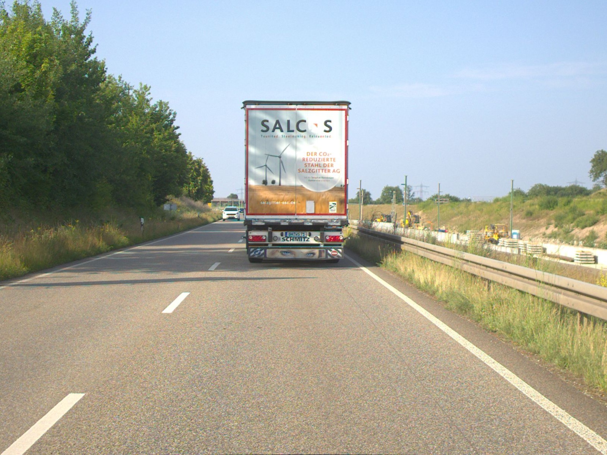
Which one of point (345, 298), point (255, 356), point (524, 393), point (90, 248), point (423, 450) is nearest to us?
point (423, 450)

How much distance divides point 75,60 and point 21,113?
8090mm

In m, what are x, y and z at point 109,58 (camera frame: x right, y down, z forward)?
(-9.82, -8.51, 65.63)

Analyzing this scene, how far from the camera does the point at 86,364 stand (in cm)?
1246

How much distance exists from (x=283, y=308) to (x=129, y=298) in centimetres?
308

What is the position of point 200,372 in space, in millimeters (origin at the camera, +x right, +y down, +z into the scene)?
(-944, 1327, 11952)

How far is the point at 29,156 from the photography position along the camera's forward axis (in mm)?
50665

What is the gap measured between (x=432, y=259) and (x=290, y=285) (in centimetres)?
549

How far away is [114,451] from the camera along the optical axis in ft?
26.6

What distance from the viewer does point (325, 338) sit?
1513 centimetres

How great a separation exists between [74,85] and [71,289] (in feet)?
106

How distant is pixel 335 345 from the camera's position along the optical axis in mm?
14369

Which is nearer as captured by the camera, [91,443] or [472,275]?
[91,443]

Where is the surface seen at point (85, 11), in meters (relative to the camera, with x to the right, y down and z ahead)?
(-9.83, -9.68, 58.54)

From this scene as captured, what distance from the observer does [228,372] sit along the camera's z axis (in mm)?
12033

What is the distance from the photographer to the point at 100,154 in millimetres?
62801

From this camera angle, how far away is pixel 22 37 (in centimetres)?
5332

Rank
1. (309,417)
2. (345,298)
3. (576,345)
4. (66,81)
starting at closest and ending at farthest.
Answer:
(309,417)
(576,345)
(345,298)
(66,81)

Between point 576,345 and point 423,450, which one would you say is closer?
point 423,450

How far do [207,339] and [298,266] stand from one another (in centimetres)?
1674

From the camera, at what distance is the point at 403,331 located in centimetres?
1584

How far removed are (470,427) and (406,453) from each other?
3.43ft

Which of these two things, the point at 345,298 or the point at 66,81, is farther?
the point at 66,81
